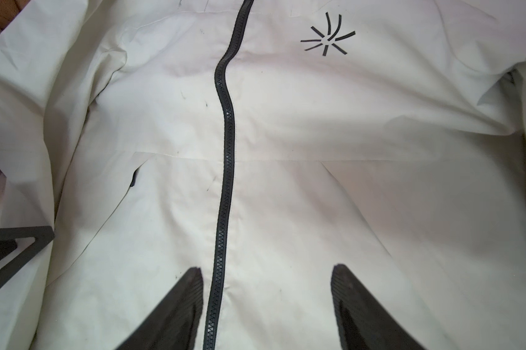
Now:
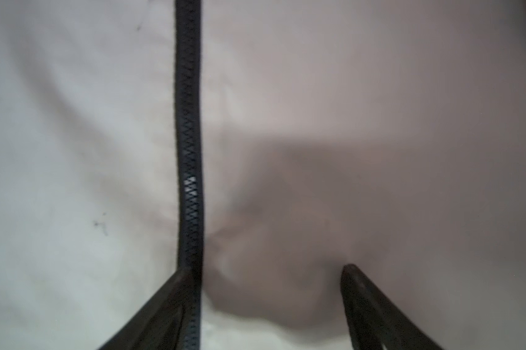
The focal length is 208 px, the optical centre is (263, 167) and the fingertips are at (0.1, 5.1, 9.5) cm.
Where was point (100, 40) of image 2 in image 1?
[192, 193]
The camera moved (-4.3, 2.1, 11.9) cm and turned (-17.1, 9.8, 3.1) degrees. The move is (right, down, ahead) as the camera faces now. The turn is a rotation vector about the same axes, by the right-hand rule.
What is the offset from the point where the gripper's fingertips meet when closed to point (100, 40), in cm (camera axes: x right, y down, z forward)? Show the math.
In image 1: (192, 193)
Lens distortion: small, but non-square pixels can throw off triangulation
Estimated depth ≈ 9.6 cm
Right of the camera ≈ -7.5 cm
Down from the camera ≈ -5.4 cm
From the fingertips = (right, down, depth) - fingertips = (-7.5, -5.4, 9.6) - (0.1, 5.1, 9.5) = (-7.6, -10.5, 0.1) cm
Between the fingers? no
